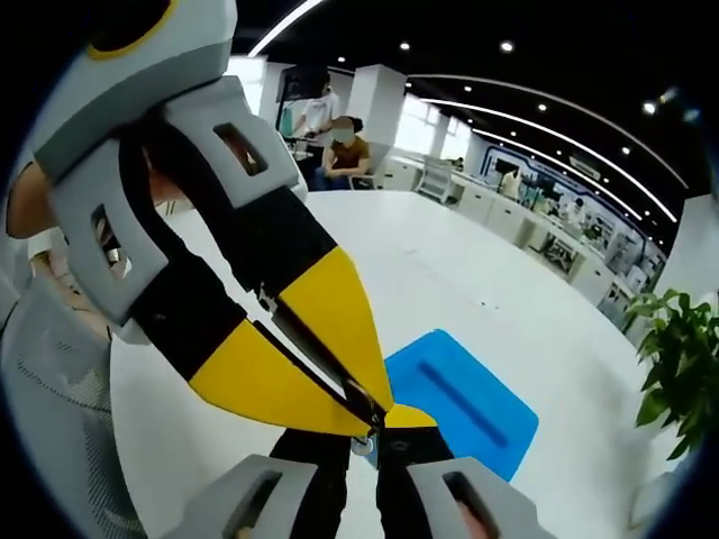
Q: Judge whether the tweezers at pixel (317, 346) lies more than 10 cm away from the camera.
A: nope
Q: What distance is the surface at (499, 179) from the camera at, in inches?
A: From where the picture was taken, the surface at (499, 179) is about 149.3 in away.
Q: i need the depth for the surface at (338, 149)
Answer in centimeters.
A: From where the picture was taken, the surface at (338, 149) is about 196.5 cm away.
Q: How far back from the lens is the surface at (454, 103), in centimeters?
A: The depth of the surface at (454, 103) is 371.8 cm.
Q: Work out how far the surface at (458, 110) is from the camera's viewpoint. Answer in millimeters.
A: Along the camera's viewing axis, the surface at (458, 110) is 4060 mm out.
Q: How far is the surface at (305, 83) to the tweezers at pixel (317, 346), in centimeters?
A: The direct distance between the surface at (305, 83) and the tweezers at pixel (317, 346) works out to 207.7 cm.
